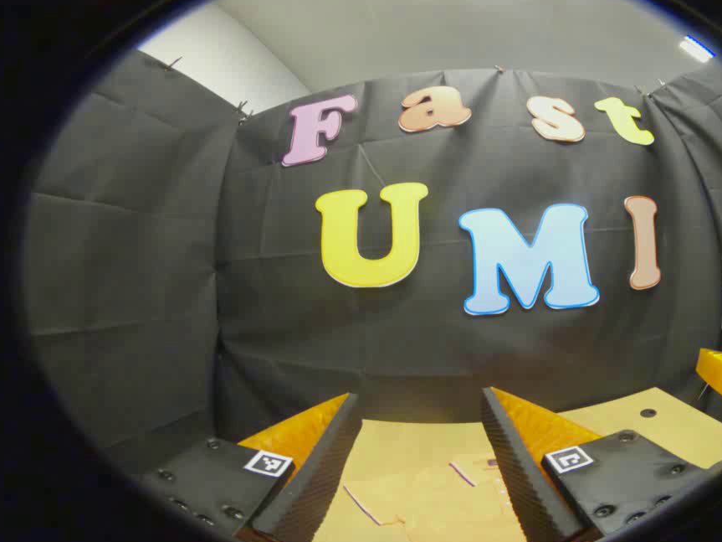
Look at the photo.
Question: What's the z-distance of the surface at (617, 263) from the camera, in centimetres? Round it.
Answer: 50 centimetres

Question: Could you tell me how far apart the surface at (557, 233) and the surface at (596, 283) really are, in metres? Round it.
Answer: 0.21 metres

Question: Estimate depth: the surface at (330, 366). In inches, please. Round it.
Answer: 31 inches

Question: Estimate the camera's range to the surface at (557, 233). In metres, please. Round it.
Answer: 0.59 metres

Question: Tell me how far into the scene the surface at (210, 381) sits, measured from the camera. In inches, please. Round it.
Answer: 34 inches

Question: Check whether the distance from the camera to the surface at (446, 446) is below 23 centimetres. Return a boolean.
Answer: false

